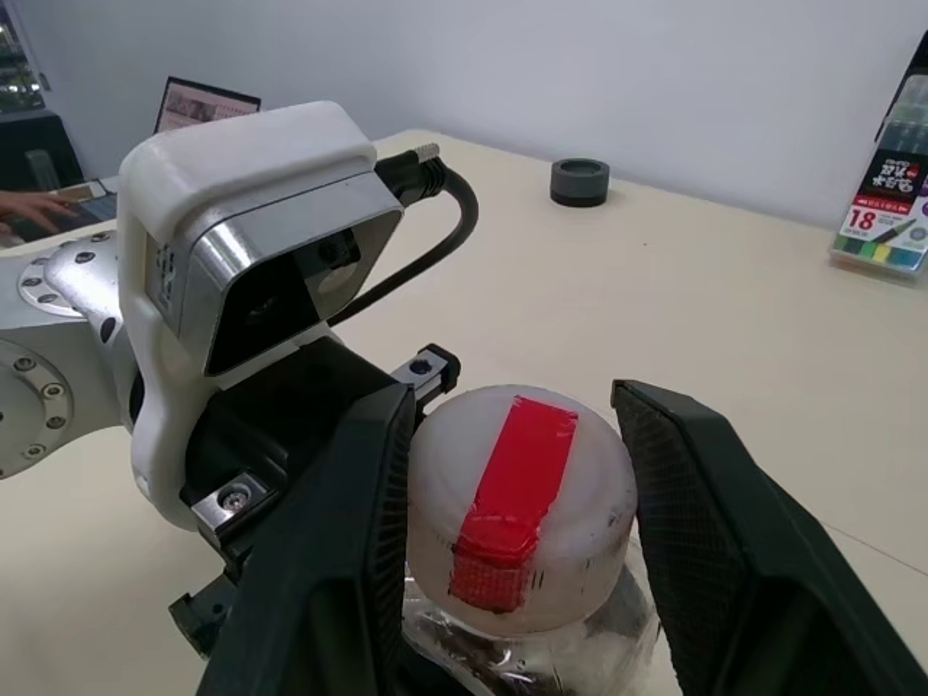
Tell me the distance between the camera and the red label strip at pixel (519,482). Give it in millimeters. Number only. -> 86
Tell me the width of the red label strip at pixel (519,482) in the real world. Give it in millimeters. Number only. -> 10
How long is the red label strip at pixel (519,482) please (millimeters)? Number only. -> 34
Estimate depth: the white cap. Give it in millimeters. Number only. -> 79
